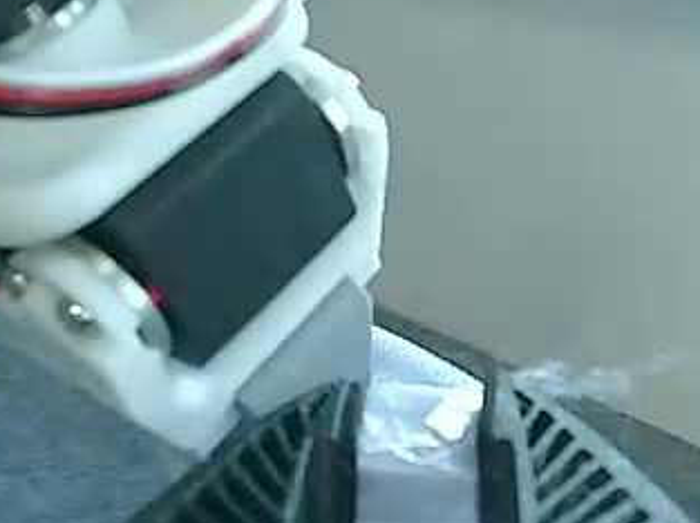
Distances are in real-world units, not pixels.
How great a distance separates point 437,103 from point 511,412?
0.482 meters

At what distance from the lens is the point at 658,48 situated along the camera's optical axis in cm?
47.5

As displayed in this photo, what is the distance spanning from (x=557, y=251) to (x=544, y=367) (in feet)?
0.234

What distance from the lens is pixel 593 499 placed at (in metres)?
0.103

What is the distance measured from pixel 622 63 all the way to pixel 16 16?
1.348 ft

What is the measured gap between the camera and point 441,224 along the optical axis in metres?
0.607

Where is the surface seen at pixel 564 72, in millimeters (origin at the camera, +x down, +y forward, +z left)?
(-99, 518, -112)

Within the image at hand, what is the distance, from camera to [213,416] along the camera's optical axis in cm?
14.7

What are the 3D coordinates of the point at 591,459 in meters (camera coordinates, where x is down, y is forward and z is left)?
(0.022, 0.109, -0.026)

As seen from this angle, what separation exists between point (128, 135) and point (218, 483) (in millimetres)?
45

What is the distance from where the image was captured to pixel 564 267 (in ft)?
1.793

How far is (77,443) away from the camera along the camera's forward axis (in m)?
0.508

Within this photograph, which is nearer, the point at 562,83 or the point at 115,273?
the point at 115,273

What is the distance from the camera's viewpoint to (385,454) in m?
0.119

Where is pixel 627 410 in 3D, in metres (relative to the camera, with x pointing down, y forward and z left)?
(0.081, 0.539, -0.150)

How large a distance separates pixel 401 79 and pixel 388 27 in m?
0.032

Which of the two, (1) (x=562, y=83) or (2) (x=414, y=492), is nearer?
(2) (x=414, y=492)

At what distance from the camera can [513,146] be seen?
0.554 meters

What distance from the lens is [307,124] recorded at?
0.459 ft

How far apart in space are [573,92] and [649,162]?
5.7cm
